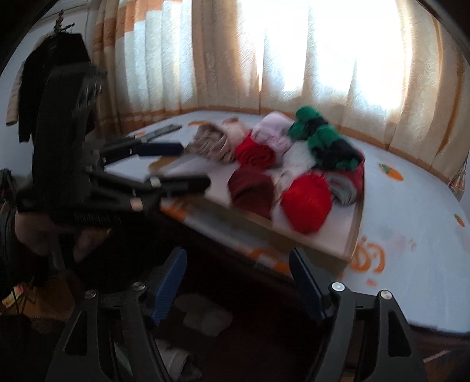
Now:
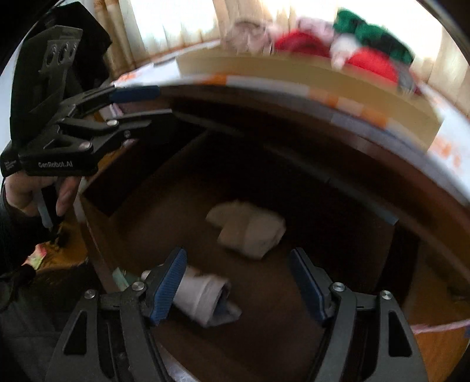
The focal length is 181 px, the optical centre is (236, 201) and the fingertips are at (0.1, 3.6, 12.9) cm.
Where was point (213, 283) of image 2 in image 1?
[180, 354]
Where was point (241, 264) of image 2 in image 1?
[201, 342]
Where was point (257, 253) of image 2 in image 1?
[213, 333]
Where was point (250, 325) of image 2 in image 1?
out of view
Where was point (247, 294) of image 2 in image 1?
[205, 361]
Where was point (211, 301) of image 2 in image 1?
[178, 366]
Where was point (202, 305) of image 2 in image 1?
[173, 367]
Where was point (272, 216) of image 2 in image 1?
[223, 307]
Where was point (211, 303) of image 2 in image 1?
[179, 367]
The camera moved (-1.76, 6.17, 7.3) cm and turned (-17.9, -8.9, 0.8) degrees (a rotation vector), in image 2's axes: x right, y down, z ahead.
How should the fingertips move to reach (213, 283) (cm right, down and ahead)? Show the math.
In image 1: (180, 354)
Lens distortion: too large to triangulate
Depth by eye: about 14.8 cm
Right of the camera: about -2.0 cm
Down from the camera: about 7.2 cm
From the fingertips = (right, down, depth) - fingertips = (-2.0, 7.2, 14.8) - (0.1, 3.6, 12.9) = (-2.1, 3.6, 1.9) cm
Would the fingertips close on that exact spot? no
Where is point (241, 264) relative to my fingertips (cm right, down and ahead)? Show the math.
In image 1: (201, 342)
Lens distortion: too large to triangulate
Depth by eye: about 19.3 cm
Right of the camera: about 0.6 cm
Down from the camera: about 6.9 cm
From the fingertips = (right, down, depth) - fingertips = (0.6, 6.9, 19.3) - (0.1, 3.6, 12.9) = (0.5, 3.3, 6.4) cm
Would the fingertips close on that exact spot? no
